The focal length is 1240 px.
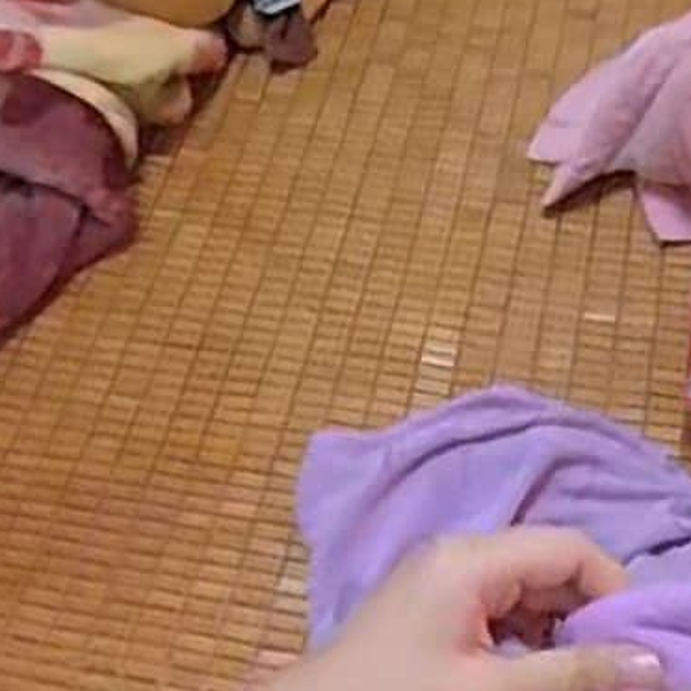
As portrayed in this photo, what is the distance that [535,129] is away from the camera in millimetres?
1188

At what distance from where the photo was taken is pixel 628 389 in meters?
1.011

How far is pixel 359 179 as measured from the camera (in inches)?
46.66

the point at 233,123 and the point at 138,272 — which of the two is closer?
the point at 138,272

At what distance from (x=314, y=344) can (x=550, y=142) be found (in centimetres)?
30.8

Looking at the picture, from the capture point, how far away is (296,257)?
44.40 inches

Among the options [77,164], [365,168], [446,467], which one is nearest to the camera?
[446,467]

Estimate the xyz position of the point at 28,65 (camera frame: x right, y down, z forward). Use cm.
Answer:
(-27.9, -24.7, 110.1)

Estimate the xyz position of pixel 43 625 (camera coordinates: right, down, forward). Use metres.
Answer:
(-0.222, 0.206, 0.931)

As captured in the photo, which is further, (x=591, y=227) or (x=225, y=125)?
(x=225, y=125)

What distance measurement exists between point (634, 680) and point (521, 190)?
2.716 ft

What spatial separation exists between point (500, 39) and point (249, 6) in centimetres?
26.1

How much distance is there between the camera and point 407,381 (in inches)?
40.97

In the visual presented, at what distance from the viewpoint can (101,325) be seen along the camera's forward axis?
3.590 ft

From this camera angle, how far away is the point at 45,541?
3.204 ft

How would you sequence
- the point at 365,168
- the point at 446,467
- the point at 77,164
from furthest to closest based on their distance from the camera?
the point at 365,168 → the point at 77,164 → the point at 446,467

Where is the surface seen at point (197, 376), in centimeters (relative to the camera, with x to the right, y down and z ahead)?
(-12.5, 2.6, 105.8)

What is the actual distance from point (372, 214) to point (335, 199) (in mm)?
40

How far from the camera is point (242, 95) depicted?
1.254 metres

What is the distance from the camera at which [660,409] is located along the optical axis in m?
0.998

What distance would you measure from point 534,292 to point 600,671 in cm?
73.7

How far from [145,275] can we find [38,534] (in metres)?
0.258

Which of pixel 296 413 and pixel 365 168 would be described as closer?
pixel 296 413
